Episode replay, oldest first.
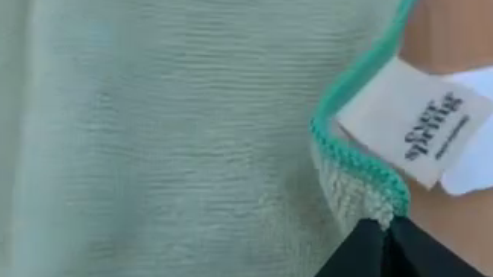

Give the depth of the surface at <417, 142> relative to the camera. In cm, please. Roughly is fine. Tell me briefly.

It's roughly 14 centimetres from the lens.

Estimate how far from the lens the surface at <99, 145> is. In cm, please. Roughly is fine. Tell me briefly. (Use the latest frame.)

Roughly 16 centimetres from the viewpoint.

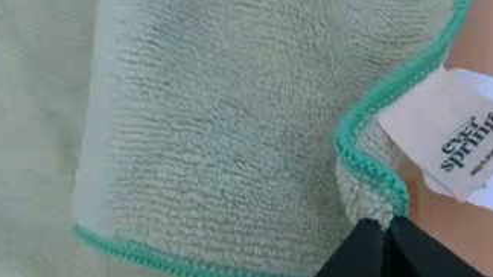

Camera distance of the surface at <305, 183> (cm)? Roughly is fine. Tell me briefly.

15 centimetres, roughly.

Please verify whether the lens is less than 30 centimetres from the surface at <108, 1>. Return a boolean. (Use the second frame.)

True

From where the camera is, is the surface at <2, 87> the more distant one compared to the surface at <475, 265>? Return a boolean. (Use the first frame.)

True

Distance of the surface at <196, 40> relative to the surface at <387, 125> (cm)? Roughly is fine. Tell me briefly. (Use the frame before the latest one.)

The distance is about 7 centimetres.

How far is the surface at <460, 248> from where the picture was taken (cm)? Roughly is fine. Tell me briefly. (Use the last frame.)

Approximately 16 centimetres.

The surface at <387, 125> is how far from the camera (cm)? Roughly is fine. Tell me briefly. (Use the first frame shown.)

Its depth is about 14 centimetres.

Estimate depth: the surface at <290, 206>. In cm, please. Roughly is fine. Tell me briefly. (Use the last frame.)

Looks like 14 centimetres.

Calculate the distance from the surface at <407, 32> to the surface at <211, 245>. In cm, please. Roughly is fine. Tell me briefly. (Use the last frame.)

That's roughly 9 centimetres.

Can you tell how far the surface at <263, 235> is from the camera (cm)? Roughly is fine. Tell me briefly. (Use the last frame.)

Somewhere near 14 centimetres.

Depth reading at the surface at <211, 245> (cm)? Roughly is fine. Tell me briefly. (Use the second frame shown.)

Around 14 centimetres.

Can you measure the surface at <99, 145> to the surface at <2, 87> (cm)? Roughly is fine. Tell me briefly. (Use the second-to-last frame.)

Around 5 centimetres.

